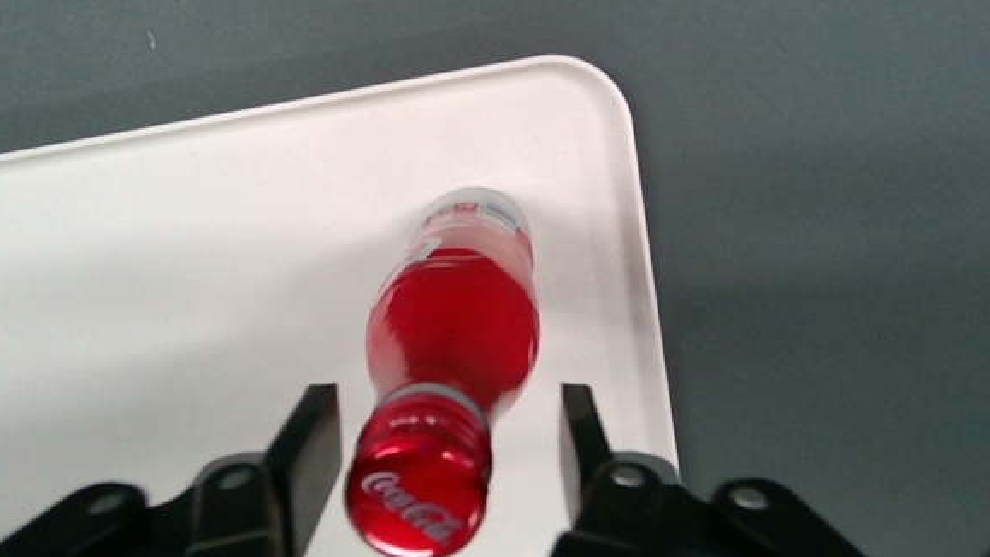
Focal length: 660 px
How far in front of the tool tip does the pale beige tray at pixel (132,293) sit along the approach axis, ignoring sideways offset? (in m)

0.154 m

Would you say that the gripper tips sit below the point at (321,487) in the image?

no

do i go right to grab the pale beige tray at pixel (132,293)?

no

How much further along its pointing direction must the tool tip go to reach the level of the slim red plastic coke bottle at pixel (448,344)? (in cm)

0.8 cm

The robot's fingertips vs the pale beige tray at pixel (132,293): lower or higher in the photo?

lower

